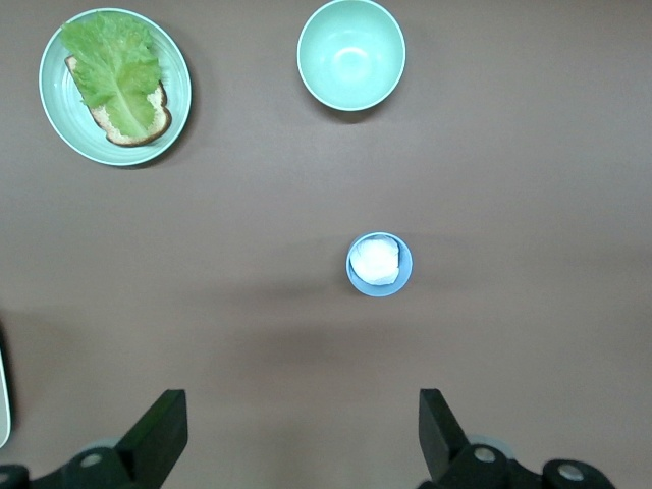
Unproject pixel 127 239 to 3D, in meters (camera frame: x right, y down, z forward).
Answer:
(-0.292, -0.013, 0.570)

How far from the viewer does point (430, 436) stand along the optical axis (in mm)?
133

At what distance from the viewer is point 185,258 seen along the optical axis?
575 millimetres

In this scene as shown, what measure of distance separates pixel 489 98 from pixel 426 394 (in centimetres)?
51.9

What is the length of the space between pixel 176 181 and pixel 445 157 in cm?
38.3

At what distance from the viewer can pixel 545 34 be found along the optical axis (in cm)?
53.5

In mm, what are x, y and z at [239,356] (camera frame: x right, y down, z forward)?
(-135, 162, 596)

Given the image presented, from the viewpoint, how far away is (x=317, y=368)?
600mm

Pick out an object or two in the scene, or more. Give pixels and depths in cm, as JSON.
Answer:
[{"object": "grey-blue cup", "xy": [379, 263], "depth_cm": 54.6}, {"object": "pale green bowl", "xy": [351, 53], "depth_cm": 52.7}, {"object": "green plate", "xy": [61, 113], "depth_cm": 53.0}]

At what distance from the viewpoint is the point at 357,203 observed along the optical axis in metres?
0.566

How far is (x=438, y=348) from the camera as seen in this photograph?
0.597m

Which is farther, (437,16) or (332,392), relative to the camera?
(332,392)

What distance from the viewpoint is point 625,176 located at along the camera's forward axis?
56.3 centimetres

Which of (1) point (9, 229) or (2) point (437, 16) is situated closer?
(2) point (437, 16)

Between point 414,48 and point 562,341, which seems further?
point 562,341

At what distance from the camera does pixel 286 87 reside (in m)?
0.543

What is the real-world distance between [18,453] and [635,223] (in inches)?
39.44

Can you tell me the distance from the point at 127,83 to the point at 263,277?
12.37 inches
